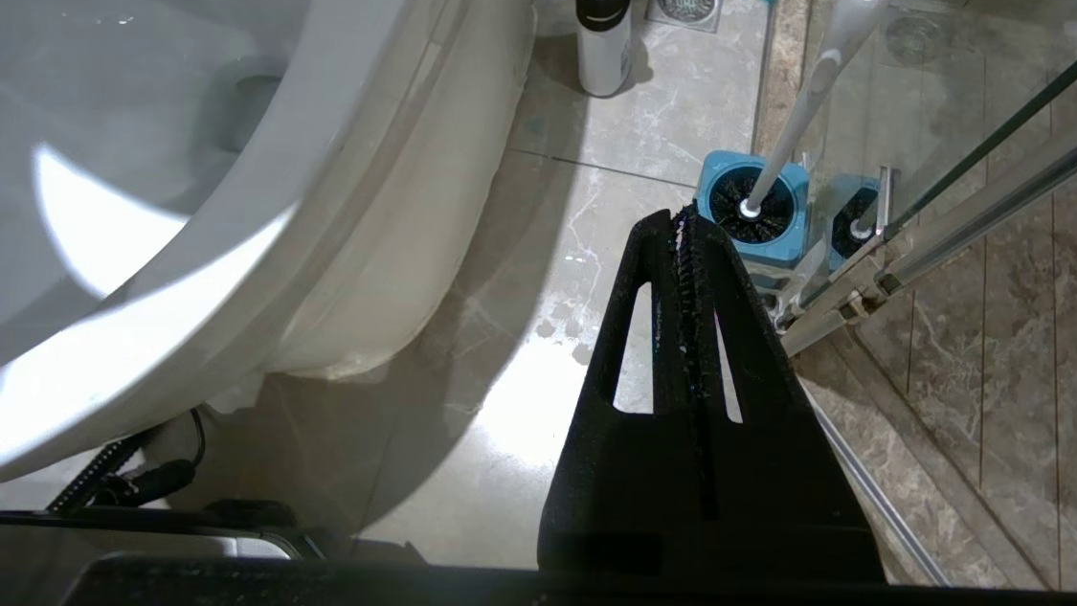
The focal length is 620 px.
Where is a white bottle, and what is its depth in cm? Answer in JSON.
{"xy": [604, 7], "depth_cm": 64.8}
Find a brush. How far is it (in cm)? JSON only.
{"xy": [823, 60], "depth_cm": 38.0}
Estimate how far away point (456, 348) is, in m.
0.694
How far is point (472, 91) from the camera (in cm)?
63.3
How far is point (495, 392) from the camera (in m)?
0.679
